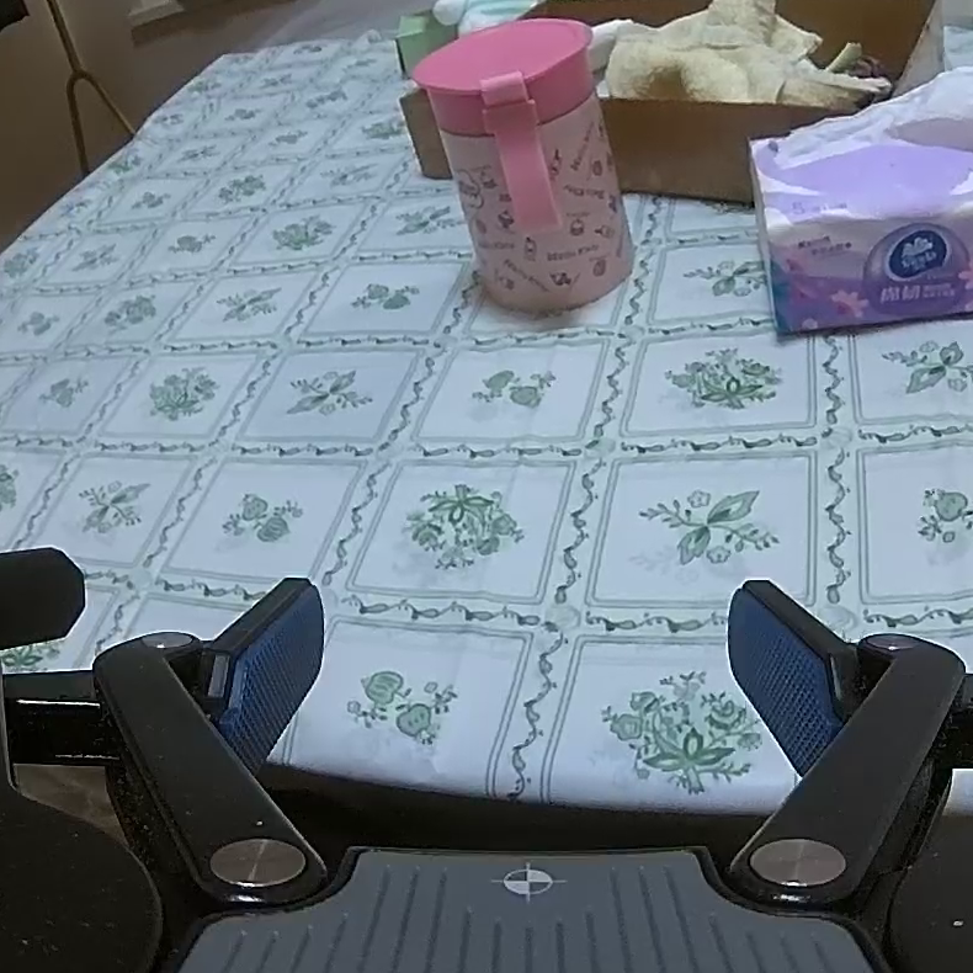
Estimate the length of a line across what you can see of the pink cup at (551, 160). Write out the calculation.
Physical span ≈ 8.0 cm
Edge pixels: (460, 191), (607, 142)
Apparent span = √((607 - 460)² + (191 - 142)²) = 155 px
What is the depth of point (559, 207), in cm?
45.9
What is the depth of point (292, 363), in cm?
50.7
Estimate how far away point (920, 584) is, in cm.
30.0
